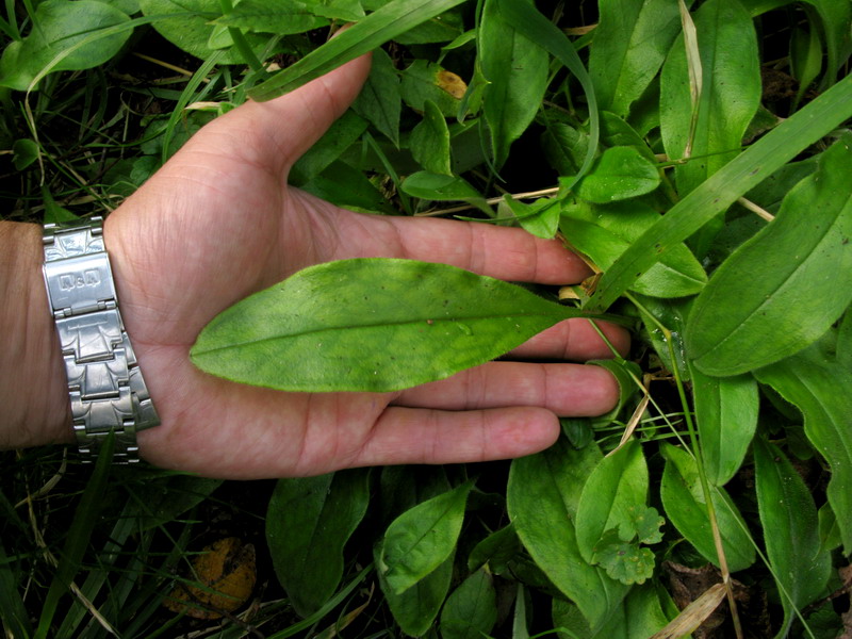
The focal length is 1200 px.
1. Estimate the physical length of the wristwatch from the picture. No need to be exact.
8 cm.
